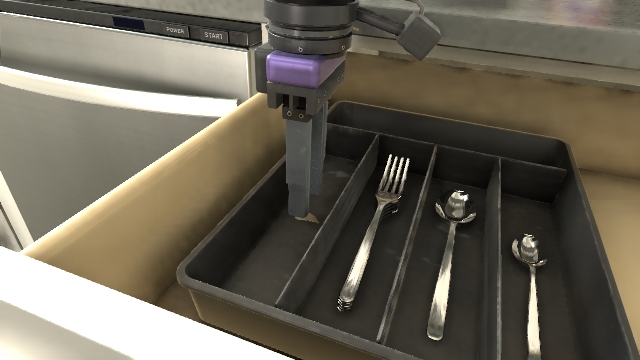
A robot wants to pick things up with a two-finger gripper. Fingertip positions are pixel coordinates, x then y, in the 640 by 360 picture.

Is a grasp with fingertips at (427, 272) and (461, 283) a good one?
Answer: Yes

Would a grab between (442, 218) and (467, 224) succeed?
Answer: No

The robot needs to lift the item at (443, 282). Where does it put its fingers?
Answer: [[425, 269], [463, 279]]

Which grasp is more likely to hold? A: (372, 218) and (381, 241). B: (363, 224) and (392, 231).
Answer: B

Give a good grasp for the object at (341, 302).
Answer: [[360, 228], [389, 235]]

